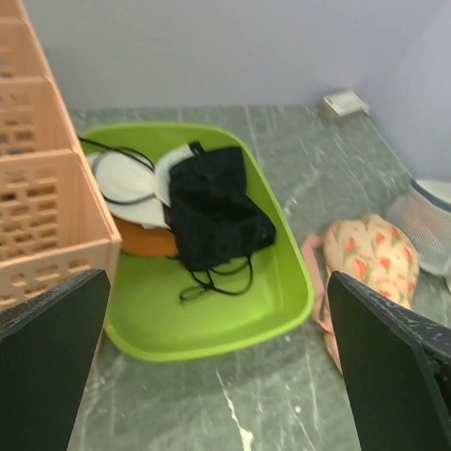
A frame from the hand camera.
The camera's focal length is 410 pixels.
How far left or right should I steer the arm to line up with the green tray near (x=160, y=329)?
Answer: left by 3.5 inches
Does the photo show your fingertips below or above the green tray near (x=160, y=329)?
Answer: above
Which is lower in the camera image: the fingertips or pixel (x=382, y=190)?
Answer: the fingertips
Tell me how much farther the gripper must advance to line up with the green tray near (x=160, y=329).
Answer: ~5.7 inches
